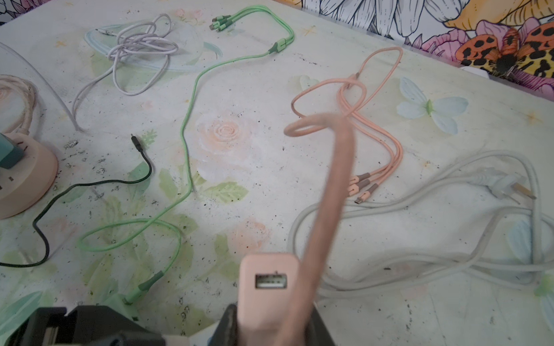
Could you figure out which of the table @ column 442, row 322 and the plug @ column 266, row 298 is farther away? -> the table
Can you tell if the spot at pixel column 77, row 318 is more than 30 cm away from the camera? True or false? -> false
Find the distance between the spot at pixel column 77, row 318 and the plug @ column 266, row 298. Measure in cm. -> 13.5 cm
Can you tell how far the spot at pixel column 531, row 39 is from the camera? Measure in cm. -> 37.0 cm
